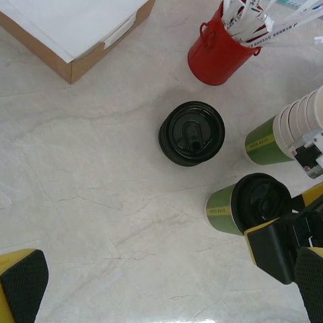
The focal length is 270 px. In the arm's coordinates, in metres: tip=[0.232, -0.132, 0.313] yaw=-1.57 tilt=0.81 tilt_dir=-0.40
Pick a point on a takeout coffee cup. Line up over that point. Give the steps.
Takeout coffee cup: pixel (247, 202)
Spot straight below the gripper: (87, 244)
Error right in the picture ≈ 0.172 m
Error up in the picture ≈ 0.048 m
Picture right, in the arm's axes = (cos(yaw), sin(yaw)) = (cos(-1.57), sin(-1.57)) = (0.001, -1.000)
Picture up, in the arm's axes = (-sin(yaw), cos(yaw)) = (1.000, 0.001)
Move = error right × picture right + error up × picture up = 0.172 × (0.001, -1.000) + 0.048 × (1.000, 0.001) = (0.048, -0.172) m
Goal = tip + move = (0.232, -0.132) + (0.048, -0.172) = (0.280, -0.304) m
Length of the move = √(0.048² + (-0.172)²) = 0.179 m
Lined up already (within 0.02 m)? 0.179 ≥ 0.02, so no
